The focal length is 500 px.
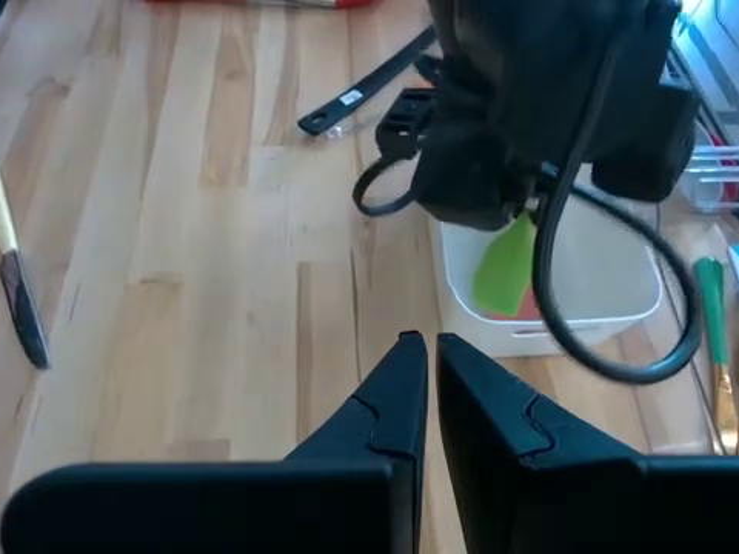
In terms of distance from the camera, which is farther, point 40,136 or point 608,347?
point 40,136

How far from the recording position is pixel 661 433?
34.8 cm

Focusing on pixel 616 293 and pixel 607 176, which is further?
pixel 616 293

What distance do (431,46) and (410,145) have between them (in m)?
0.287

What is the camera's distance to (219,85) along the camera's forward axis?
508mm

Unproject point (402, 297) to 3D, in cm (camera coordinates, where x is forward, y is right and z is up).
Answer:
(39.6, 2.6, -1.6)

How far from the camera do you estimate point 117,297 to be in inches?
15.22

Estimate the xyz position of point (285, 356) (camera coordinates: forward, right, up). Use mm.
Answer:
(368, -60, -57)

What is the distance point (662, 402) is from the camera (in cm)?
35.9

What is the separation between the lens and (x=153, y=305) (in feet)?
1.260

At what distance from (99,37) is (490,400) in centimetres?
62.0

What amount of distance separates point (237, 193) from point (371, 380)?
1.271ft

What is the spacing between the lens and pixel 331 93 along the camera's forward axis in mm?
508

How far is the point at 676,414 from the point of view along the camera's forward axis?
1.165 feet

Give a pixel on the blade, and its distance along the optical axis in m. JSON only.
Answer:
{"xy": [508, 265], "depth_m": 0.351}

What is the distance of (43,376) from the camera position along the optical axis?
35.4 centimetres

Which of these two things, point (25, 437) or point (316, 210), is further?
point (316, 210)

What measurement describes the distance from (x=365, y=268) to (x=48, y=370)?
0.237m
